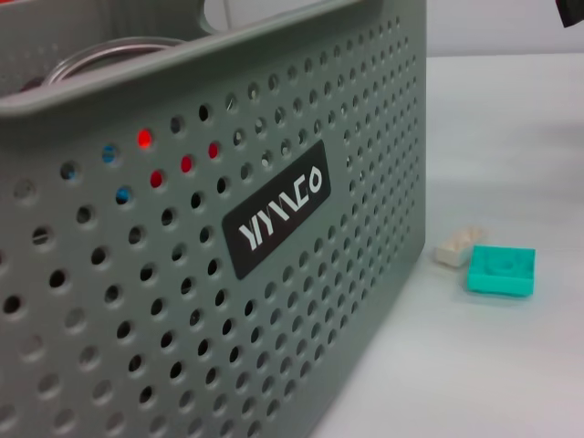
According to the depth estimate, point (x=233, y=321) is 166 mm from the camera.
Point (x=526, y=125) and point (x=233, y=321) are 441 mm apart.
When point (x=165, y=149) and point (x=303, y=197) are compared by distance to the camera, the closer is point (x=165, y=149).
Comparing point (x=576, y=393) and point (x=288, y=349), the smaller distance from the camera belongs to point (x=288, y=349).
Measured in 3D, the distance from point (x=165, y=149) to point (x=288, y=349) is 90 mm.
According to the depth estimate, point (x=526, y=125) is 518 mm from the camera.
